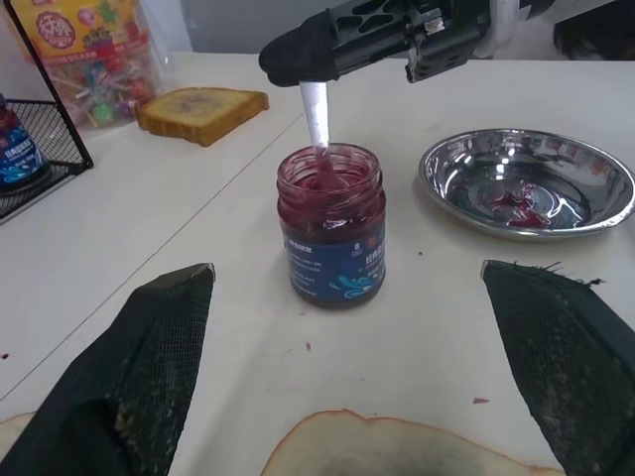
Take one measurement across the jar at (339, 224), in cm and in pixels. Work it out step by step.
Real size ≈ 5.2 cm
Edge pixels: (281, 227), (383, 223)
Apparent size = sqrt((383 - 281)^2 + (227 - 223)^2) = 102 px
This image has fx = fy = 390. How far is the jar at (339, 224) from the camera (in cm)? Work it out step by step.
Depth = focal length * real size / apparent size = 390 * 5.2 / 102 = 19.9 cm
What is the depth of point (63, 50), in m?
0.434
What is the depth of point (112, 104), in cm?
48.9
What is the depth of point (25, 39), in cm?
32.7
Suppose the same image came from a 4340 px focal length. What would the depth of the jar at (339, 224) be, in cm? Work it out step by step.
Depth = focal length * real size / apparent size = 4340 * 5.2 / 102 = 221.3 cm
